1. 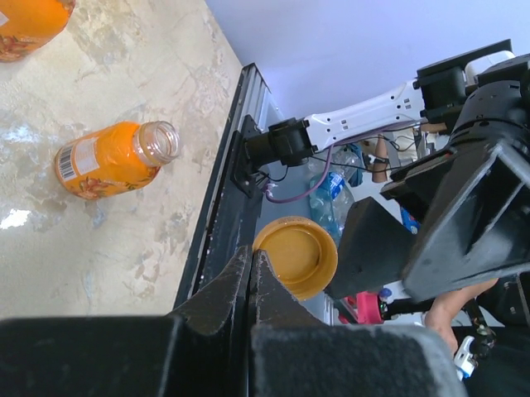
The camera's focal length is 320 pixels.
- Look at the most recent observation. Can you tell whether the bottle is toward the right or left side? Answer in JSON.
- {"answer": "left"}
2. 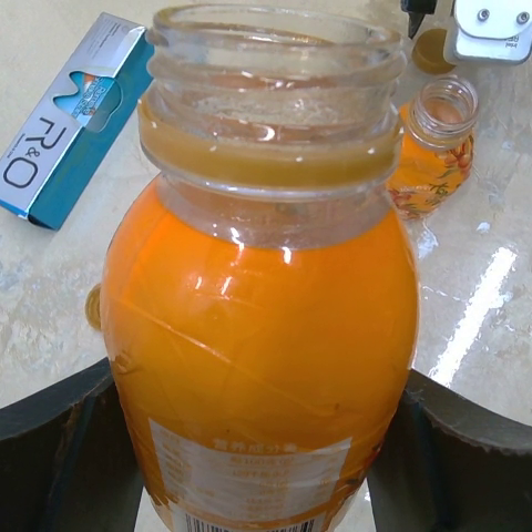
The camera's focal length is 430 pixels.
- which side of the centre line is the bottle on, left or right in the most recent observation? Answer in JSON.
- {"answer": "right"}
